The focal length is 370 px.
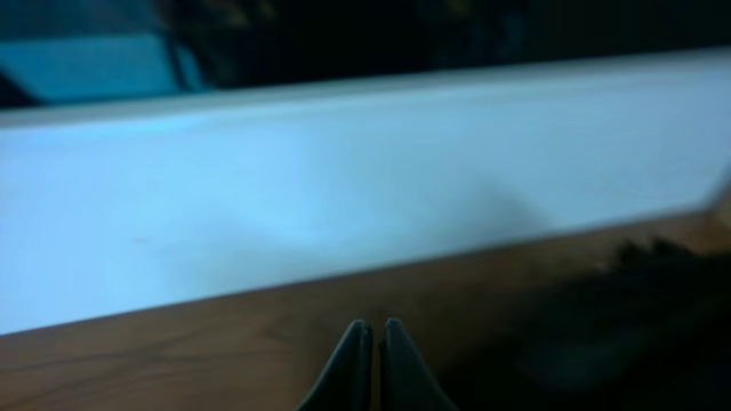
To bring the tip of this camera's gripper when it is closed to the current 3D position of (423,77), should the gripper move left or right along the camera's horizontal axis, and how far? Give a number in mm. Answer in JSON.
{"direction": "right", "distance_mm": 87}

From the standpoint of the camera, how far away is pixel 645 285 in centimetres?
69.7

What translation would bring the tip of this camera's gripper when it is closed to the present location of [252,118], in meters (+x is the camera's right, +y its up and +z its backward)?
(-0.158, 0.155, -0.416)

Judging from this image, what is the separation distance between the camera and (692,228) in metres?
0.884

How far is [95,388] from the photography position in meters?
0.579

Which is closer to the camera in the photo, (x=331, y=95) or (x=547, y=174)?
(x=331, y=95)

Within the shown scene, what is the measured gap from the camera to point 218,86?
1.694 ft

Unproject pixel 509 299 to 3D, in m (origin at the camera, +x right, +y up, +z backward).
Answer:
(0.276, -0.183, -0.720)

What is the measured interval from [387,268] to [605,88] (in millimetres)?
516

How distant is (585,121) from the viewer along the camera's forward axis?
0.663 metres

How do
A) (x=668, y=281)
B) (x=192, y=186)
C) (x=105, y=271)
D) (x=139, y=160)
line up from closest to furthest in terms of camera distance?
(x=139, y=160) → (x=192, y=186) → (x=105, y=271) → (x=668, y=281)

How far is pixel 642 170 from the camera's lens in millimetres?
795

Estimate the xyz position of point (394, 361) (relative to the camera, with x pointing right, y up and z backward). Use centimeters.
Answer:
(0.5, -3.0, -7.1)

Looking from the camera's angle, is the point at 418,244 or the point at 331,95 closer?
the point at 331,95

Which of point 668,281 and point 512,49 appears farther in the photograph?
point 668,281

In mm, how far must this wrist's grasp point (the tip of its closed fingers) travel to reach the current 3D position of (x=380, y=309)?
626

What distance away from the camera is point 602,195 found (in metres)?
0.815

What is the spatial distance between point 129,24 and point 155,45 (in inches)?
1.31

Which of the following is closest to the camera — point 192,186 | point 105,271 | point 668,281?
point 192,186

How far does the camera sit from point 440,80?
1.882 feet

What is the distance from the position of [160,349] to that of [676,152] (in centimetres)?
109.0

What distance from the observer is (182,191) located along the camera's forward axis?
551 mm

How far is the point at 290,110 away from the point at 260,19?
4.67 inches

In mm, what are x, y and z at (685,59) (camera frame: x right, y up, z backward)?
(566, 260, -654)

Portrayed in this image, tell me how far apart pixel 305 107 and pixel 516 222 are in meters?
0.521

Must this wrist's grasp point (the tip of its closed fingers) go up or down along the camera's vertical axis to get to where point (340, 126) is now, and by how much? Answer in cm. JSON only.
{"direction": "up", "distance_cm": 15.1}

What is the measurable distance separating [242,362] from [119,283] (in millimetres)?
254
